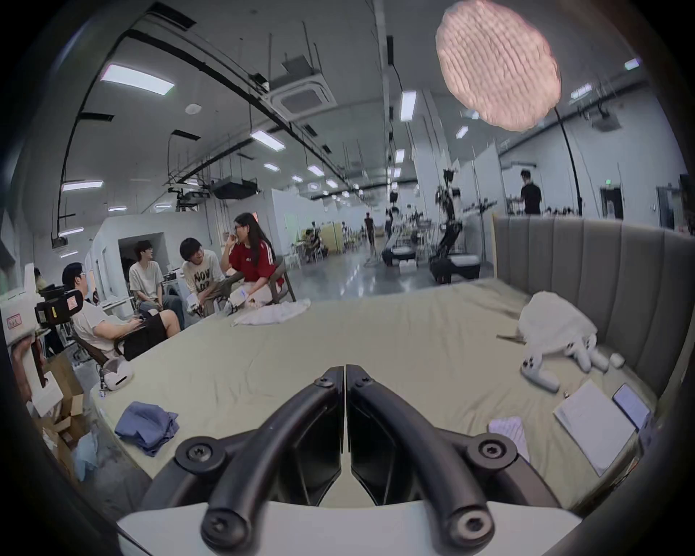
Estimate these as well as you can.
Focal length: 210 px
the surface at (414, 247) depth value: 4.381 meters.
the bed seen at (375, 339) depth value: 0.697 meters.
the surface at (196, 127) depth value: 3.970 meters.
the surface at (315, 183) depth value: 7.604 meters.
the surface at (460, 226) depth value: 2.443 meters.
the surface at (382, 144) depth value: 6.855 meters.
